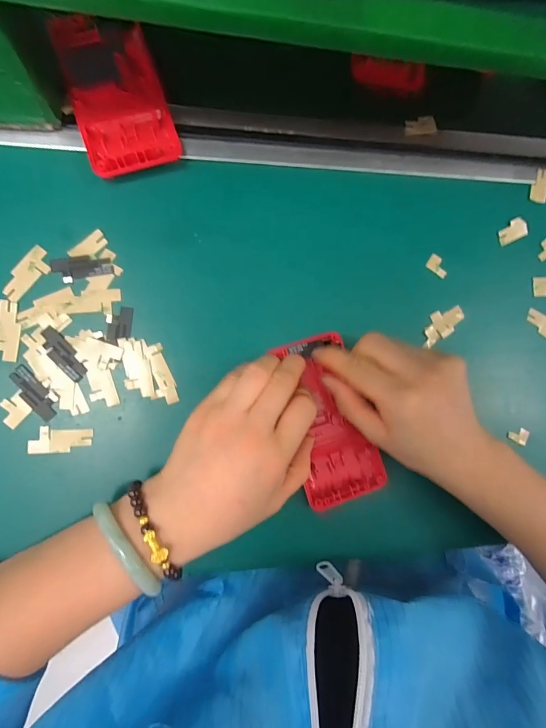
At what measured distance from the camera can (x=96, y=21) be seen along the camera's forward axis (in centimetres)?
25.4

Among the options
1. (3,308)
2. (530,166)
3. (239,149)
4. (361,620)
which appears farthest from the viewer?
(530,166)

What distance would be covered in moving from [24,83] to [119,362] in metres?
0.174

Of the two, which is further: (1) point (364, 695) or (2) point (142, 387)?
(2) point (142, 387)

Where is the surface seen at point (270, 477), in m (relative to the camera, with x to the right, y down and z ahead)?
(-0.002, 0.067, 0.214)

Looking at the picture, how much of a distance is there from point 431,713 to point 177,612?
156 millimetres

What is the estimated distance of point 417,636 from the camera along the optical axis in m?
0.197

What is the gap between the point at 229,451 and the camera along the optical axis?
212 millimetres

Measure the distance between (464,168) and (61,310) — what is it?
1.102ft

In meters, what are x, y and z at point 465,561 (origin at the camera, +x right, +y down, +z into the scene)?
(0.185, 0.189, 0.348)

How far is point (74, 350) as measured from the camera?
251mm

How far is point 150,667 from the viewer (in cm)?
21.9

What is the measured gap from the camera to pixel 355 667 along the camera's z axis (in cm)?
16.6

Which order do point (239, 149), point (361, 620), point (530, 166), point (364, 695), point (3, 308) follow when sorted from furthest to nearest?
point (530, 166) > point (239, 149) > point (3, 308) > point (361, 620) > point (364, 695)

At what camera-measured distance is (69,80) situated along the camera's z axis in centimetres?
25.3

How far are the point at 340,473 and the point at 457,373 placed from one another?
4.33 inches

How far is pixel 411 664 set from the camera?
0.184m

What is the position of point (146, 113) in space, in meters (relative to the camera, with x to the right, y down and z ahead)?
(-0.090, -0.178, 0.258)

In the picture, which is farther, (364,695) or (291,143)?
(291,143)

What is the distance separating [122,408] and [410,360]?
198 millimetres

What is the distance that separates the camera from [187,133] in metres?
0.267

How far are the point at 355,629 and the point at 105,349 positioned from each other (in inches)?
8.85

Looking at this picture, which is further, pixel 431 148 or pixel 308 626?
pixel 431 148
